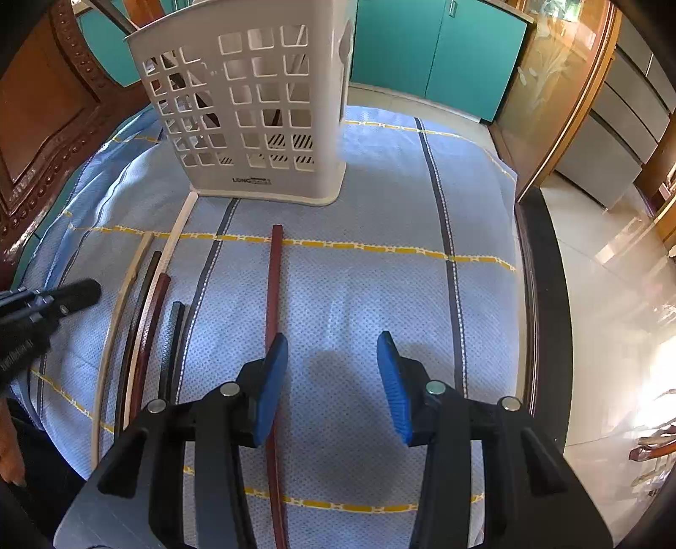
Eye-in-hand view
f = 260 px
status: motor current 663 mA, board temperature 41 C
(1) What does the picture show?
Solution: A gripper with blue-tipped jaws is over a blue cloth with several thin sticks and a pale plastic basket on it, with teal cabinets behind.
(2) What is the Euclidean distance between the white basket at (x=249, y=110) and the surface at (x=445, y=394)? Answer in millimeters. Number only.
Solution: 175
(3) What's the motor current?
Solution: 663 mA
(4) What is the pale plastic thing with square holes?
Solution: It is a plastic basket.
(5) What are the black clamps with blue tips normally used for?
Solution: Gripping and holding objects
(6) The white basket at (x=249, y=110) is how far from the camera? Answer in millimeters. Number only.
Solution: 131
(7) Please compute the straight-line distance between the surface at (x=256, y=394) and the surface at (x=370, y=346). Answer in millimeters. Number only.
Solution: 83
(8) Please estimate how far the surface at (x=312, y=474) lies from the surface at (x=480, y=96). Answer in millimeters. Number only.
Solution: 1632
